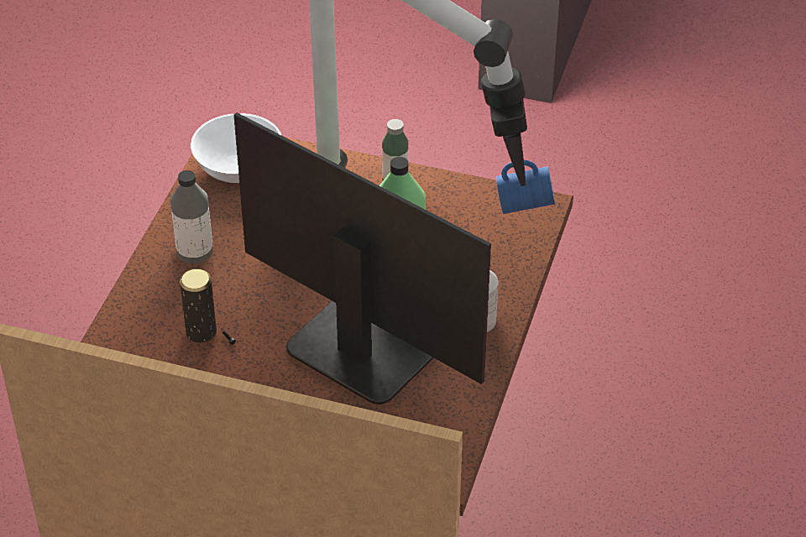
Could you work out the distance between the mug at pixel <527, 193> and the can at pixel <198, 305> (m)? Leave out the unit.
0.61
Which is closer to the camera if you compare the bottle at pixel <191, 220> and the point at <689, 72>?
bottle at pixel <191, 220>
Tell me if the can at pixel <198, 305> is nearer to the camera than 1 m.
No
